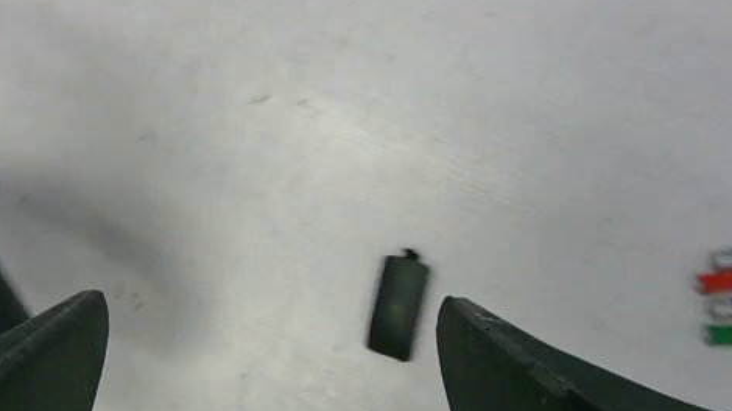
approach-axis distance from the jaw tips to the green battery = 7.3 cm.
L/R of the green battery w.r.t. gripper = Right.
